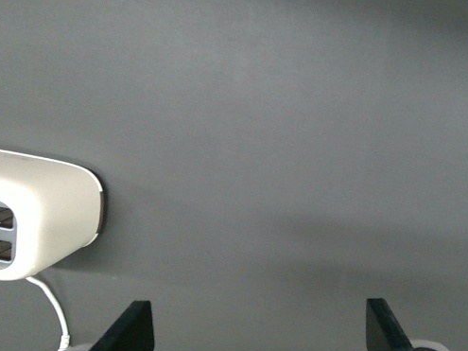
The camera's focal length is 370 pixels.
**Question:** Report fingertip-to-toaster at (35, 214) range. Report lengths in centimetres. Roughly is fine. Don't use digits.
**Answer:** thirty-nine centimetres

